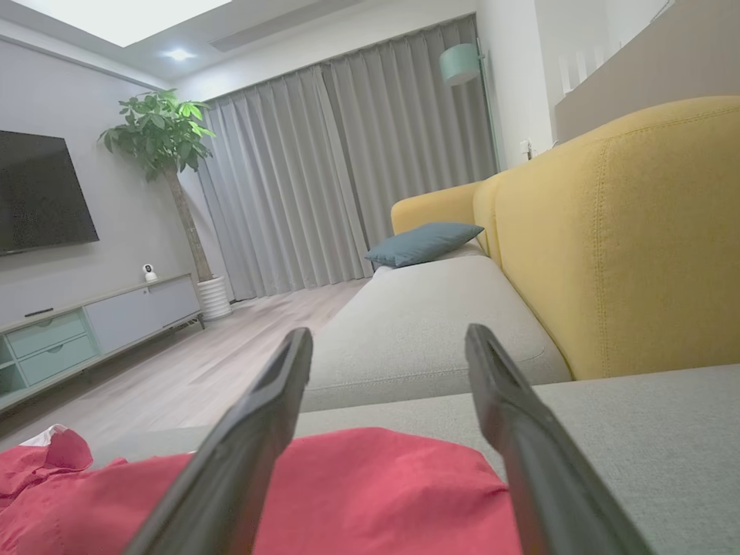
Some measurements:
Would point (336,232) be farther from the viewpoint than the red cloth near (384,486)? yes
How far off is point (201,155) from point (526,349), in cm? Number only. 341.3
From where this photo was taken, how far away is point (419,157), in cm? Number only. 367.4
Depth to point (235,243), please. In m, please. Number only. 4.217
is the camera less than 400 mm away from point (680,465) yes
